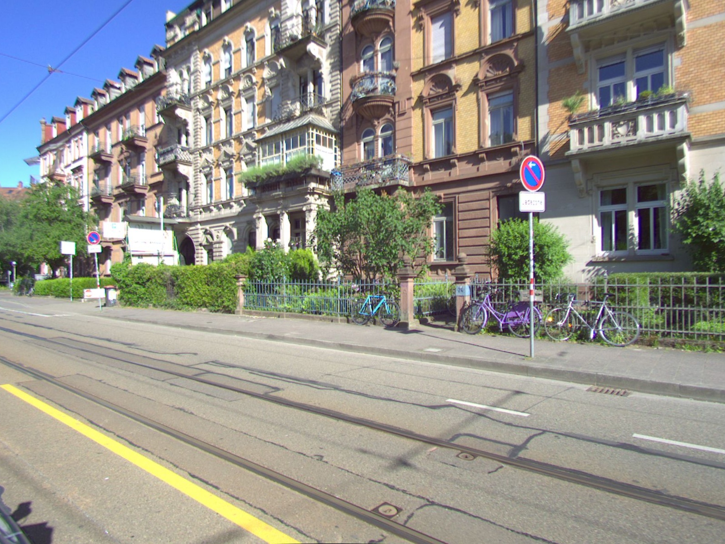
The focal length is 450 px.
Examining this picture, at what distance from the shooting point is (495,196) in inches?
668

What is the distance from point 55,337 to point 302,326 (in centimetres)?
661

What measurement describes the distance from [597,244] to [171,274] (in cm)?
1670

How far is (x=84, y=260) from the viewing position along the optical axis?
134ft

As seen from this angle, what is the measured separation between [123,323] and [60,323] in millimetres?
2091

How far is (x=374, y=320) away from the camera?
12559 mm

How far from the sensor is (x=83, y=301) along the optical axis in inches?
1066

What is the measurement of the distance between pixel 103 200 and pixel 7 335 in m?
28.7

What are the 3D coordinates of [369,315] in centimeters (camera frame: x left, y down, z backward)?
(-17, 117, -1267)

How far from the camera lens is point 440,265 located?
60.0 feet

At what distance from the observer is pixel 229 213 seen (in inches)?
1064

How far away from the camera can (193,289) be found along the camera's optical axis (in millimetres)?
18418

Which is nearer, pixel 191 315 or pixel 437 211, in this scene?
pixel 437 211

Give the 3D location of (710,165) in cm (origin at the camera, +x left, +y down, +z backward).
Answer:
(-956, -285, -1307)

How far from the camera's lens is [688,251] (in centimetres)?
1337

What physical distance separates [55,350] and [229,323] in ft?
17.9

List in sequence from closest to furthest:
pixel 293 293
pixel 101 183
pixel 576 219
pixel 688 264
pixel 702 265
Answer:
pixel 702 265, pixel 688 264, pixel 576 219, pixel 293 293, pixel 101 183

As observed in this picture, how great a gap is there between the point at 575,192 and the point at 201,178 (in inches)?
886

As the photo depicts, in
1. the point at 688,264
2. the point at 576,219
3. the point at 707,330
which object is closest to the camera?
the point at 707,330

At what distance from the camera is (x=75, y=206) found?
118 ft

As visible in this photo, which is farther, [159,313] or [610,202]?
[159,313]

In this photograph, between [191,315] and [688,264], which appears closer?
[688,264]

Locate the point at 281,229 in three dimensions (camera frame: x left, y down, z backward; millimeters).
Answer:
(4291, -2153, -23530)
